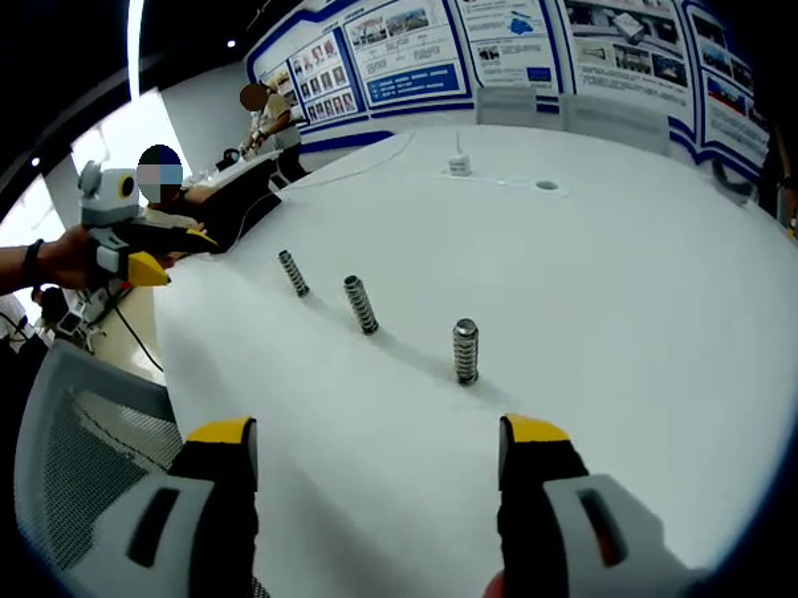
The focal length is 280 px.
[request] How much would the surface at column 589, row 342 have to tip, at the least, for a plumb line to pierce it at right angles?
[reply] Roughly 0°.
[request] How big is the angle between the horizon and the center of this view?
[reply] Roughly 42°.
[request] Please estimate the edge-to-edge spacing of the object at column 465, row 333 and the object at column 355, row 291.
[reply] Roughly 3.4 inches.
